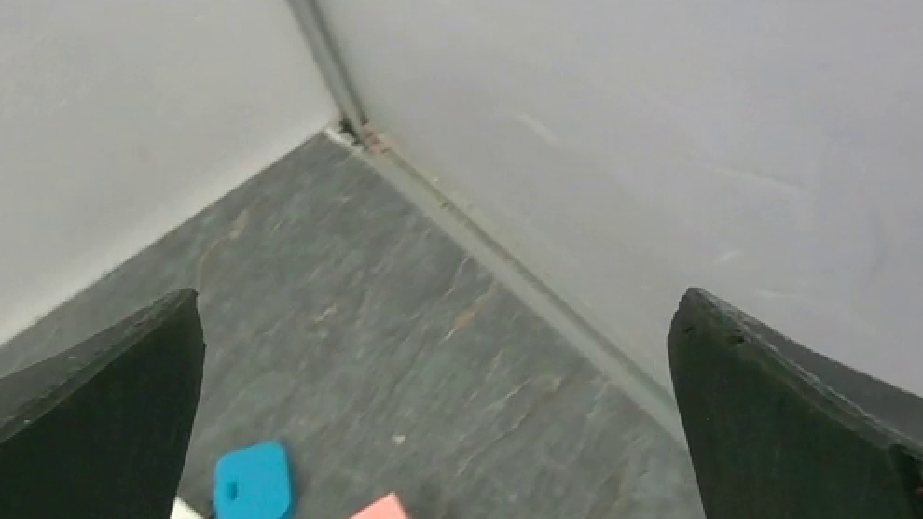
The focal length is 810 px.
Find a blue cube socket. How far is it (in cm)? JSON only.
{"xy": [252, 491], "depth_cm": 59.1}
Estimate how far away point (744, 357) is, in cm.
11.2
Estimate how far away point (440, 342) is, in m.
0.66
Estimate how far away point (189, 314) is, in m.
0.14
